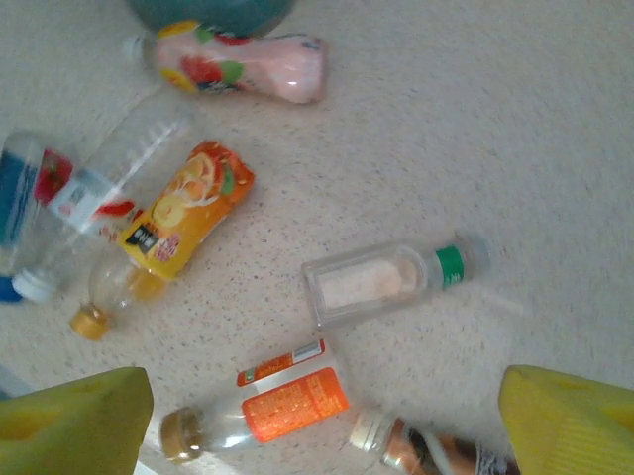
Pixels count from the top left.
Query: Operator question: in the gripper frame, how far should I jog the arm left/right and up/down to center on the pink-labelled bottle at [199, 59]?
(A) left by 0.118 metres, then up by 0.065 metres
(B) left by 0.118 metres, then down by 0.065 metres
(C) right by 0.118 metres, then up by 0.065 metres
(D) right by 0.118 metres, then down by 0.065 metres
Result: (A)
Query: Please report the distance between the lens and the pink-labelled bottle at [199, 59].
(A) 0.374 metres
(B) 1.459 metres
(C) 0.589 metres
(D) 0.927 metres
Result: (A)
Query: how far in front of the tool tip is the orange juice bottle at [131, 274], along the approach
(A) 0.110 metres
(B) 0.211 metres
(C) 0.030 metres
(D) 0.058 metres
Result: (B)
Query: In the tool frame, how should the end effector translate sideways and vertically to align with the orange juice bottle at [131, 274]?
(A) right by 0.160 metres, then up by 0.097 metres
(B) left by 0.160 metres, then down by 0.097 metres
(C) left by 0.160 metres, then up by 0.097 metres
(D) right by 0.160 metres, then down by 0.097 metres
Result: (B)
